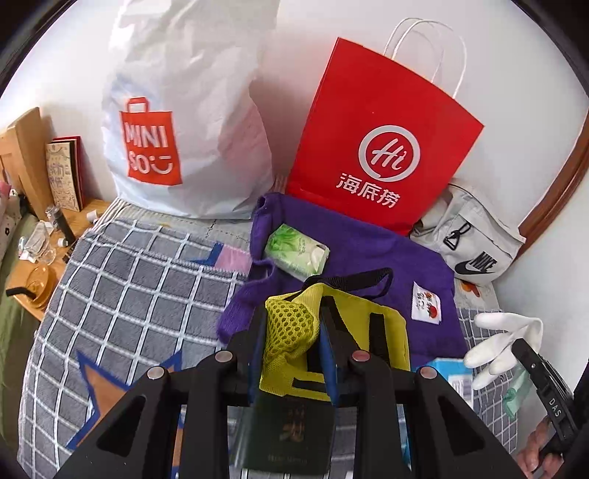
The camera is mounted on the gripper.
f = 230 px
Prompt: How far away from the viewer does the spot at (139, 313) sit (centimeters)?
Response: About 20.4 centimeters.

Prompt: How far away from the viewer does the spot at (152, 222) sit (centimeters)?
Response: About 26.9 centimeters.

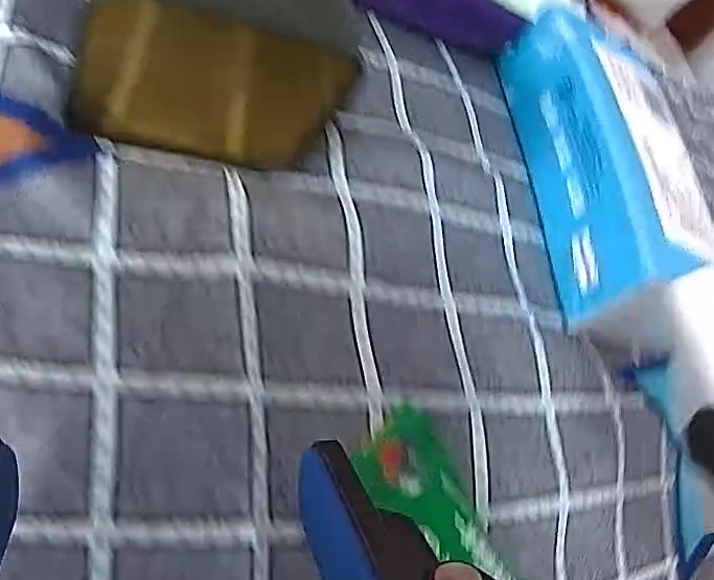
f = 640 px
Prompt: How far away from the viewer does the spot at (507, 193) sit (centimeters)?
Response: About 29.2 centimeters.

Prompt: How far away from the viewer does the spot at (292, 528) sit (centimeters)?
Response: About 16.8 centimeters.

